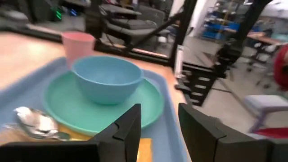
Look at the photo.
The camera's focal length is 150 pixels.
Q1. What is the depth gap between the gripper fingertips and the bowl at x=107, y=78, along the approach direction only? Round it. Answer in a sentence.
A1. The along-axis distance from the fingertips to the bowl at x=107, y=78 works out to 26 centimeters.

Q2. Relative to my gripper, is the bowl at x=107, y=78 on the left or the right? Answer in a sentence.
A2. With respect to the fingers, the bowl at x=107, y=78 is located on the left.

